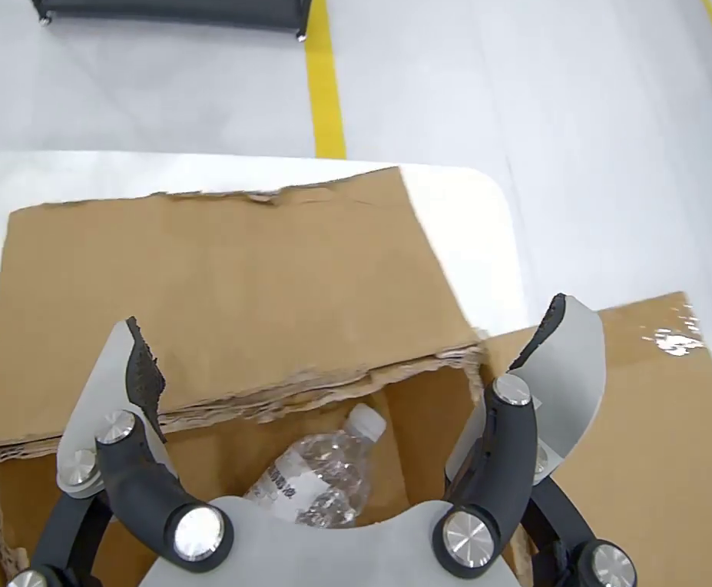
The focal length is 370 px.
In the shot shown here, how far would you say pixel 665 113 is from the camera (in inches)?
60.67

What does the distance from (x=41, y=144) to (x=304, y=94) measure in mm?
720

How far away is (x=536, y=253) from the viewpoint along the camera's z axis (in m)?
1.206

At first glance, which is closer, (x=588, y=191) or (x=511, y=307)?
(x=511, y=307)

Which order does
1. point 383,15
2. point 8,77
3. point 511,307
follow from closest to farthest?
point 511,307 → point 8,77 → point 383,15

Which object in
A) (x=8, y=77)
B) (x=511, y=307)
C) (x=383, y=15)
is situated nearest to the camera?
(x=511, y=307)

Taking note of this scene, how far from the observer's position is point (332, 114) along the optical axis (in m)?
1.124

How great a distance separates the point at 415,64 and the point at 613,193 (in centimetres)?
87.1

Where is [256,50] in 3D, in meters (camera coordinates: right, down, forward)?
(-0.320, -0.749, 1.105)

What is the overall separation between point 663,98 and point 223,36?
1.834 metres

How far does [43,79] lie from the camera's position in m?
0.928

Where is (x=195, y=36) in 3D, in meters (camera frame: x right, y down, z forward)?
(-0.492, -0.771, 1.062)

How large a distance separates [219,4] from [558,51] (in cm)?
128.1

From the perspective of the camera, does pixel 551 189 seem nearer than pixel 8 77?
No

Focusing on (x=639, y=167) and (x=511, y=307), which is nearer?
(x=511, y=307)

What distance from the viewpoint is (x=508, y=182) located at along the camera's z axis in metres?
1.235

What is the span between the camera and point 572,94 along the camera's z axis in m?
1.396

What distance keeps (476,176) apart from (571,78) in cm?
142.5

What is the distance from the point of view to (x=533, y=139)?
1.299 meters

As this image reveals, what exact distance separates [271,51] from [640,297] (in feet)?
4.939

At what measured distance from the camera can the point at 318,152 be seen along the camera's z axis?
42.98 inches

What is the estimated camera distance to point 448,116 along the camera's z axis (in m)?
1.226

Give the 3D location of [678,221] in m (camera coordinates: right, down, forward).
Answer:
(1.282, -0.283, 1.431)
